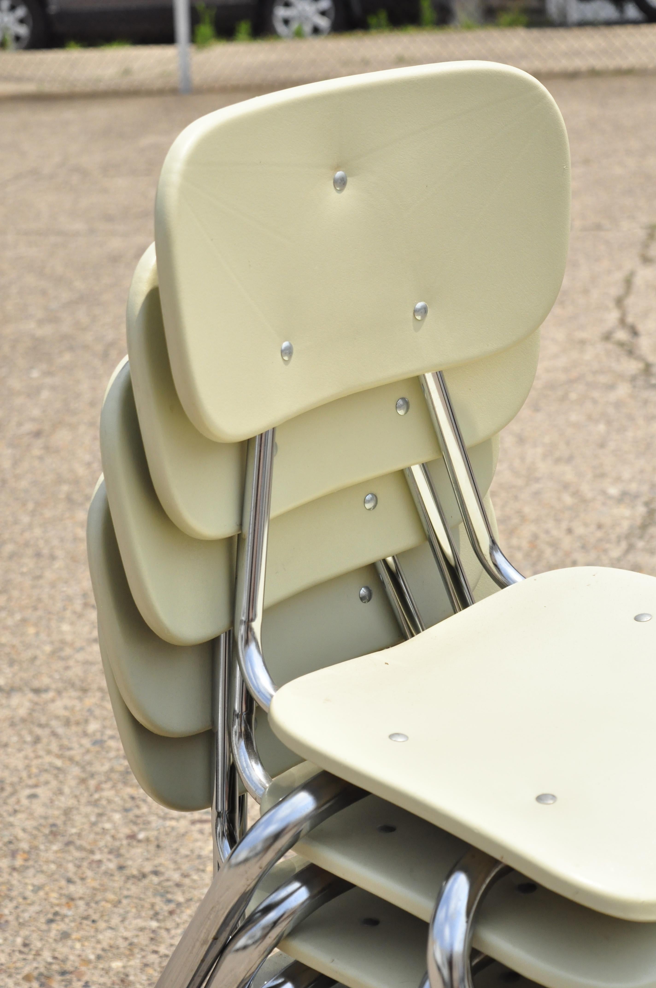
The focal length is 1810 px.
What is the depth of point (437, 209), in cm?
155.4
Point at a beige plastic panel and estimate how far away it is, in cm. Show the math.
Position in the image: (360, 243)
Edge pixels: (167, 329), (564, 136)
Size in the image = sqrt((564 - 167)^2 + (329 - 136)^2) = 441 px
Real size: about 36.7 cm
Depth = focal length * real size / size in the image = 1810 * 36.7 / 441 = 150.6 cm
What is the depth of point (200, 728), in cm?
151.0
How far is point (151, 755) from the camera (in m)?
1.52
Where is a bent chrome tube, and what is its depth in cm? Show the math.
Position in the image: (254, 567)
Edge pixels: (260, 705), (262, 433)
Size in the image = sqrt((262 - 260)^2 + (705 - 433)^2) = 272 px
Real size: about 22.2 cm
Depth = focal length * real size / size in the image = 1810 * 22.2 / 272 = 147.7 cm
